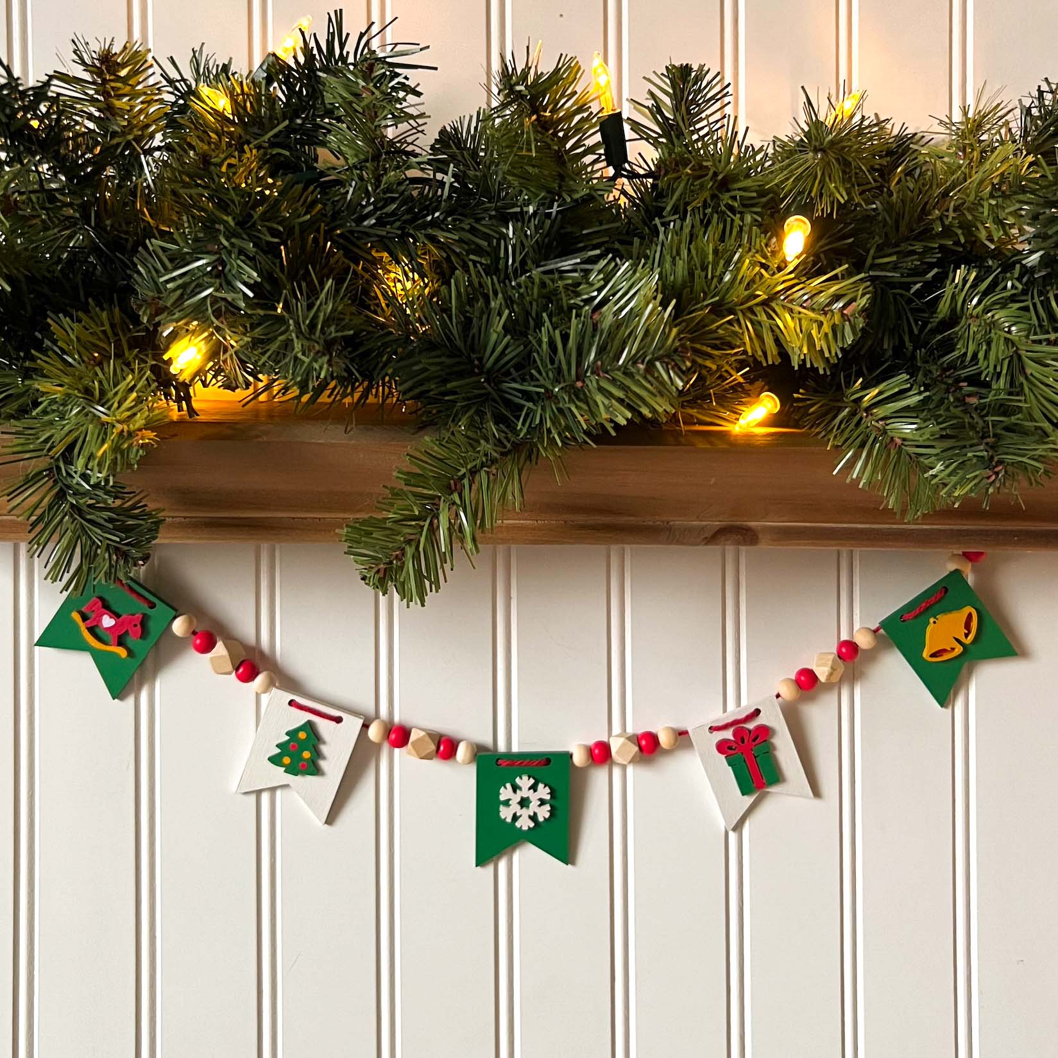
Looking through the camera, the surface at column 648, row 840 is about 57.6 centimetres away.
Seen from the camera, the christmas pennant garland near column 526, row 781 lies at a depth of 56.8 centimetres.
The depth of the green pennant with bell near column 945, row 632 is 57.9 centimetres.
